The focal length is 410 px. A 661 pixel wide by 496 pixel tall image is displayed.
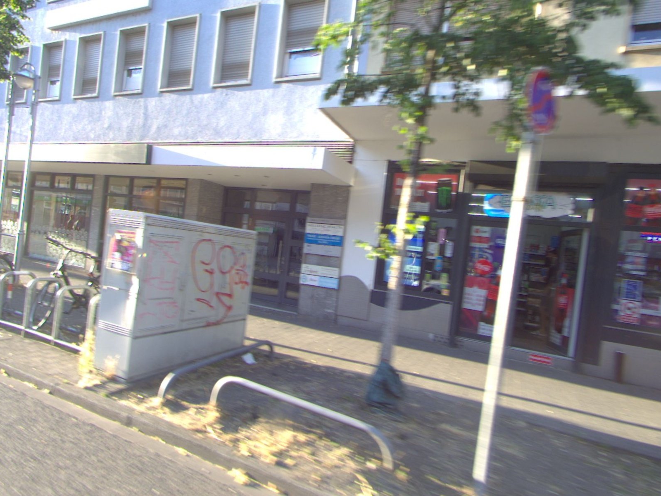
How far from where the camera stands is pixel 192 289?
4.63 metres

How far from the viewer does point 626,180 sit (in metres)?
6.57

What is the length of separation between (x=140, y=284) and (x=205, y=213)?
6.58m

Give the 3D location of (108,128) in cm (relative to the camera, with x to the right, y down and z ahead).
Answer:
(-631, -327, 1143)

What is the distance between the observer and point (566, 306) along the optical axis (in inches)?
281

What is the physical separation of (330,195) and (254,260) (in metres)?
3.22

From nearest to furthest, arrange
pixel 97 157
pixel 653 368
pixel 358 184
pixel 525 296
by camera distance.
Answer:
pixel 653 368, pixel 358 184, pixel 97 157, pixel 525 296

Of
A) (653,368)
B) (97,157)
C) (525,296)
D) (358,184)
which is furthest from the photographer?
(525,296)

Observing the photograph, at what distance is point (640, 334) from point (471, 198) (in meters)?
3.23

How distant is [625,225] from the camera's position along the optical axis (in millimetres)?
6541

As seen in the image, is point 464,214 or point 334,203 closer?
point 464,214

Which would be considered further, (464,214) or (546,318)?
(546,318)

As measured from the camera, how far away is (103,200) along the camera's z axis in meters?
11.3

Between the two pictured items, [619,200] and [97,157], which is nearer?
[619,200]

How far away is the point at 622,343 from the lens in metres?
6.46

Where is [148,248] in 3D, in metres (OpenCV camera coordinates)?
(-1.82, 0.00, 3.98)

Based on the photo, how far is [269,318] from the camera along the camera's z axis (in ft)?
26.6

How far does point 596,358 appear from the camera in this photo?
6567 mm

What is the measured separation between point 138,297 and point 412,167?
2894 mm

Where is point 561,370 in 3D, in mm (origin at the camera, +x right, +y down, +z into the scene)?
(3748, 1912, 6746)

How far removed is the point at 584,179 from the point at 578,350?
2.57 m

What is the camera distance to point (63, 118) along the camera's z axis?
12317 mm

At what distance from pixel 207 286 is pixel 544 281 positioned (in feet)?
25.5
